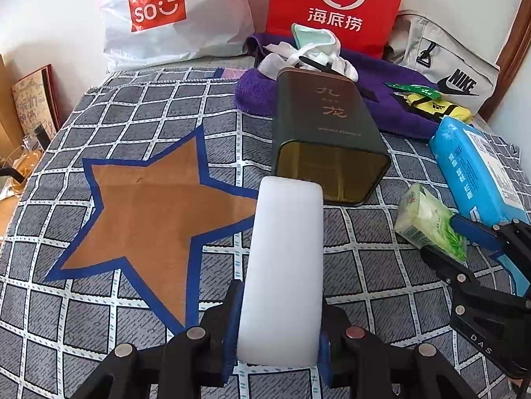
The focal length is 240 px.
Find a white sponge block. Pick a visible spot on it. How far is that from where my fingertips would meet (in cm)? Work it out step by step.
Where the fingertips would meet: at (273, 288), depth ≈ 13.1 cm
White sponge block: at (284, 267), depth ≈ 9.1 cm
Ahead = object depth - fingertip depth = 9.1 - 13.1 = -4.0 cm
Right of the fingertips ≈ 0.4 cm
Down from the fingertips ≈ -1.9 cm
Total distance = √(ahead² + right² + down²) = √((-4.0)² + 0.4² + (-1.9)²) = 4.4 cm
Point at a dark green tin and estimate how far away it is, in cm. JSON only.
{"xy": [327, 136], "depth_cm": 14.5}
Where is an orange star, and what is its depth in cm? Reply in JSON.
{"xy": [146, 203], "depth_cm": 16.9}
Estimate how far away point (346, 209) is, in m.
0.195
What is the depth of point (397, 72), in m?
0.357
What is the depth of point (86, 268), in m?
0.135
